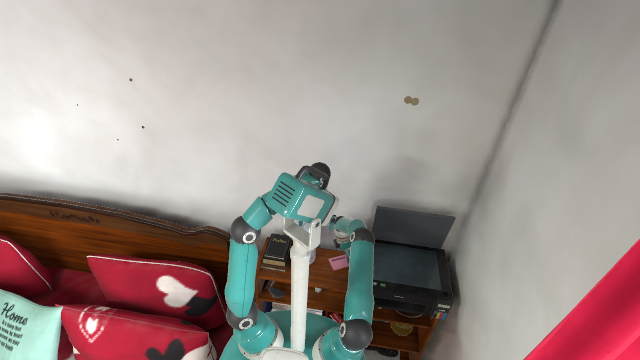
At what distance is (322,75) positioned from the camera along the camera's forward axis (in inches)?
53.20

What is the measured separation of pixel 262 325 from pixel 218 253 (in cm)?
61.5

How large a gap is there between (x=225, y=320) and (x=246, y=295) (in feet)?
2.629

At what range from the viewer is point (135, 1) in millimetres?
1293

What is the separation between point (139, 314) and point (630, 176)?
1.695 meters

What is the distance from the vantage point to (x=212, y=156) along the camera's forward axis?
1.666 metres

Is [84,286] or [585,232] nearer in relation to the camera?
[585,232]

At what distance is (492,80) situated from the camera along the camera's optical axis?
1267 millimetres

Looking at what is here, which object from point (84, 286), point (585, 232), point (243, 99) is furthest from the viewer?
point (84, 286)

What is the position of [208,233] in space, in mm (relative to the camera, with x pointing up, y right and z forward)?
(-248, -517, 1666)

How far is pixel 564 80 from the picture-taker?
998 millimetres

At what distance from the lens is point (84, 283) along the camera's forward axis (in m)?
1.970

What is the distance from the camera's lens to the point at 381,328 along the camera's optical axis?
202.2cm

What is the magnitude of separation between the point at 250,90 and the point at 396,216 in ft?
2.731

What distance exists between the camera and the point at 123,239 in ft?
5.973

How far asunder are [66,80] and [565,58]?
185.5cm

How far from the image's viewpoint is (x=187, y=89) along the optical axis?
4.840 ft

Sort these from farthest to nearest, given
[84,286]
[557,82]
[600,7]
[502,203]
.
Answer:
[84,286] → [502,203] → [557,82] → [600,7]

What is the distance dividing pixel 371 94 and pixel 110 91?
1.108 m

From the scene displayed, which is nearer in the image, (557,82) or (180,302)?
(557,82)

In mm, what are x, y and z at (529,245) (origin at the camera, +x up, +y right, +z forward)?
(-194, 621, 1064)

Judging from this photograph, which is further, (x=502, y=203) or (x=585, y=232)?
(x=502, y=203)

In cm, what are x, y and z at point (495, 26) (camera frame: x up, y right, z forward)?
(49.7, 56.9, 116.4)
